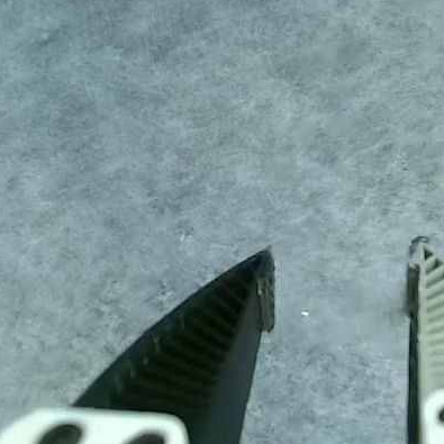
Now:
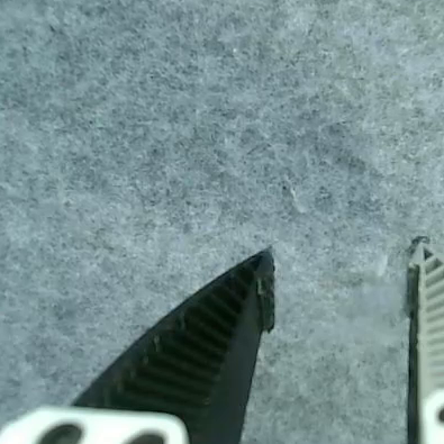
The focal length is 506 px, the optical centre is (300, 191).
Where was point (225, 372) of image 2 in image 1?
on the gripper
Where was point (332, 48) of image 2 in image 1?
out of view
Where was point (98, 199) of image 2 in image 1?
[324, 170]
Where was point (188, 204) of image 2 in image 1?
[393, 195]
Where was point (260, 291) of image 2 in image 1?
on the gripper
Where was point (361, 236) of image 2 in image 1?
out of view
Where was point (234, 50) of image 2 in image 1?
out of view
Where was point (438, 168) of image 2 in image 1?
out of view
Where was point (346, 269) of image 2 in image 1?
out of view
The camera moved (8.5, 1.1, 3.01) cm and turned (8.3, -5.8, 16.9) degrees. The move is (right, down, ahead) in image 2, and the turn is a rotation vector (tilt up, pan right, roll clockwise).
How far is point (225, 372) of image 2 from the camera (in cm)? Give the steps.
In image 1: it moves with the camera, so can't triangulate
Estimated depth ≈ 9.4 cm
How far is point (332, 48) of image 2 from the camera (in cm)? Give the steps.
In image 1: out of view, so can't triangulate
Estimated depth ≈ 13.4 cm
